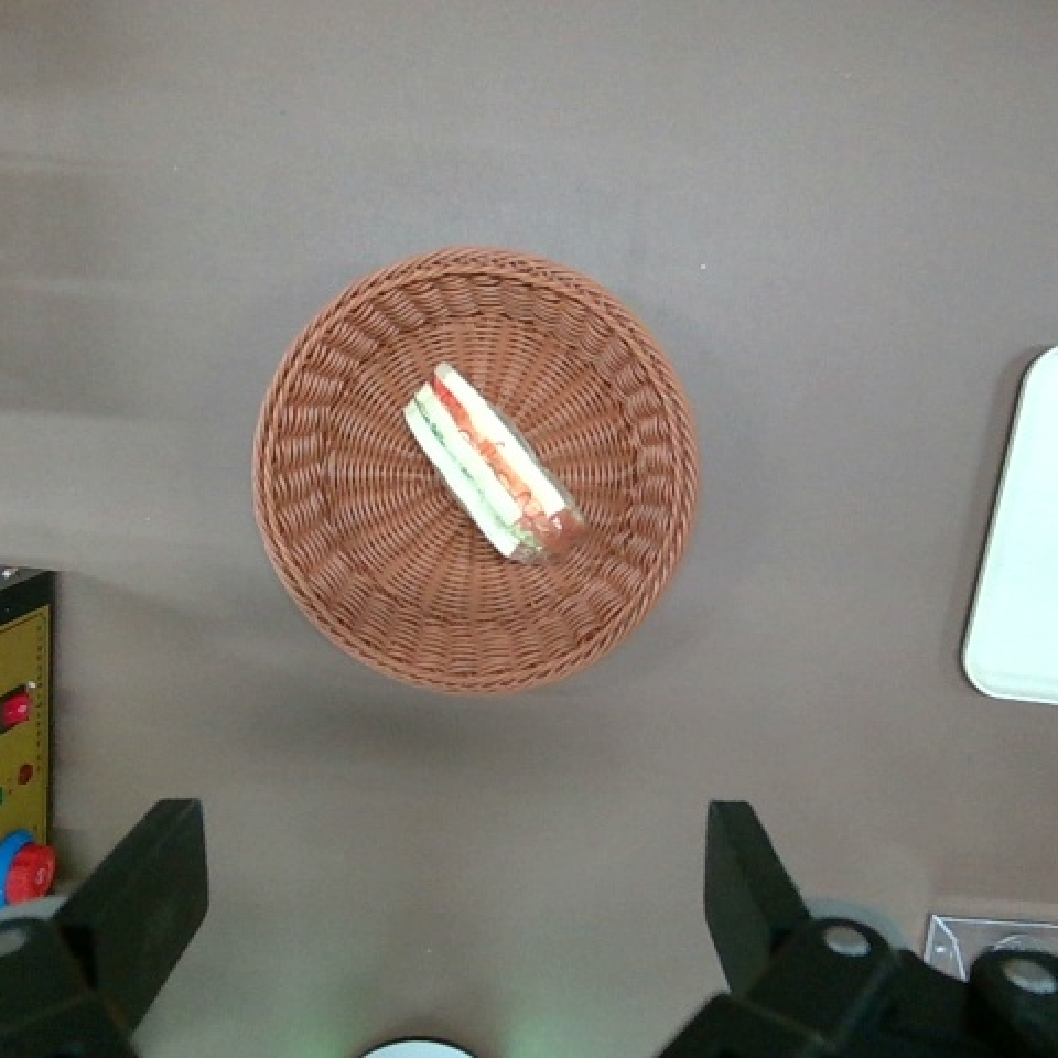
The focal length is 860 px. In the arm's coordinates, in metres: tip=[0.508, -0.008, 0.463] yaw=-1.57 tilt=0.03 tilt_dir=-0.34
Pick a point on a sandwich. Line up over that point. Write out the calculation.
Sandwich: at (492, 463)
Where the gripper would land: (496, 551)
Gap right in the image: about -0.002 m
Gap up in the image: about 0.049 m
Image right, in the arm's axes = (cos(yaw), sin(yaw)) = (cos(-1.57), sin(-1.57)) = (0.001, -1.000)
Image up, in the arm's axes = (-sin(yaw), cos(yaw)) = (1.000, 0.001)
Move = gap right * image right + gap up * image up = -0.002 * (0.001, -1.000) + 0.049 * (1.000, 0.001) = (0.049, 0.002) m
Target = tip + move = (0.508, -0.008) + (0.049, 0.002) = (0.557, -0.006) m
Distance to move = sqrt(0.049^2 + 0.002^2) = 0.049 m
Lined up before moving (within 0.02 m)? 0.049 >= 0.02, so no
